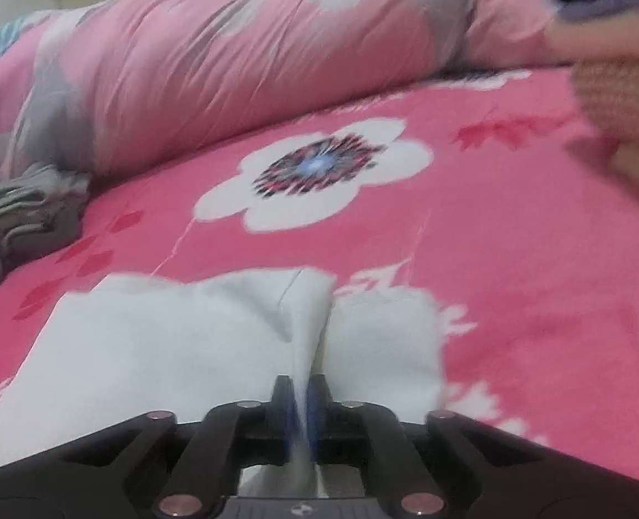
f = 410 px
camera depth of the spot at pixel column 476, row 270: 22.2 cm
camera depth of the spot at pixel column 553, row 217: 25.2 cm
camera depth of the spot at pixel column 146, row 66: 49.2 cm
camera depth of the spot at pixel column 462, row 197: 30.2 cm
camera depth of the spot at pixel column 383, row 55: 55.9 cm
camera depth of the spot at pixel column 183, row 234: 37.1 cm
